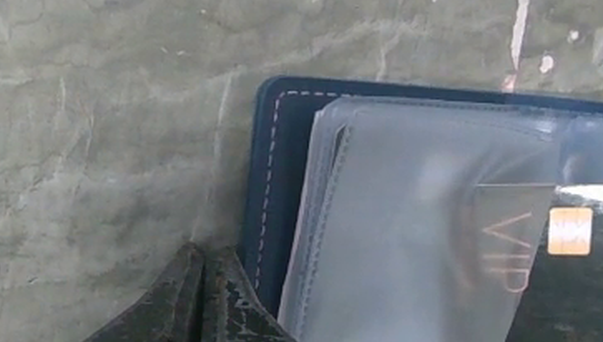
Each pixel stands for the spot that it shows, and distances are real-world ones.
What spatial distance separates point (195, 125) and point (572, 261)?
0.087 metres

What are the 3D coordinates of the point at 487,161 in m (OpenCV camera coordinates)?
(0.040, -0.002, 0.160)

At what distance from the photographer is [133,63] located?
135 millimetres

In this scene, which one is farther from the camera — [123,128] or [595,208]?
[595,208]

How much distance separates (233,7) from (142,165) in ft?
0.118

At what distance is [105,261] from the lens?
0.144m

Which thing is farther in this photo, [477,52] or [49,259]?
[477,52]

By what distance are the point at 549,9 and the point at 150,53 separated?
0.090 metres

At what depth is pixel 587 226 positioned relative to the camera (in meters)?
0.161

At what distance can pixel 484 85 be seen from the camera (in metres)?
0.165

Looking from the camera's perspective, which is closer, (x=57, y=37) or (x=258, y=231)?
(x=57, y=37)

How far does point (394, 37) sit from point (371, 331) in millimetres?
64

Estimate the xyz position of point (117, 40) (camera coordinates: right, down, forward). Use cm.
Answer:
(-3.5, -2.5, 13.3)

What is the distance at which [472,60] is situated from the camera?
162mm

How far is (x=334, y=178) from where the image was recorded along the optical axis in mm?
148

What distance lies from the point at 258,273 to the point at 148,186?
2.9 centimetres

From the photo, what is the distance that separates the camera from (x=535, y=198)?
16.0 cm

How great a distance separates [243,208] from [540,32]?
78 mm

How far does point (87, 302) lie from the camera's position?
5.73 inches

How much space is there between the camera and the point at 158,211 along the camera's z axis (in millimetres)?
145

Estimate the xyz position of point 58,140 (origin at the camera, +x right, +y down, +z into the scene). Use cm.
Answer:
(-4.7, -0.6, 13.4)
